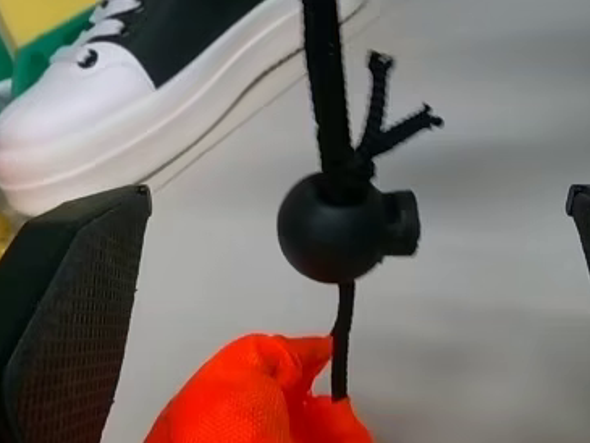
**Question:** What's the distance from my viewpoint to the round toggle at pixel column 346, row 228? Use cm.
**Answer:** 9.0 centimetres.

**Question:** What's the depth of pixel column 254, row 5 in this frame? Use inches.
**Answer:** 14.6 inches.

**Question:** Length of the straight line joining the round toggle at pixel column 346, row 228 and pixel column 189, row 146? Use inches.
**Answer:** 10.4 inches.

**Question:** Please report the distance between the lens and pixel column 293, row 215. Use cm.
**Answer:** 9.1 centimetres.

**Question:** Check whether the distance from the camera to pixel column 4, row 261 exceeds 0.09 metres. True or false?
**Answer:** False.

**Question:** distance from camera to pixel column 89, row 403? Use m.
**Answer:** 0.080 metres.

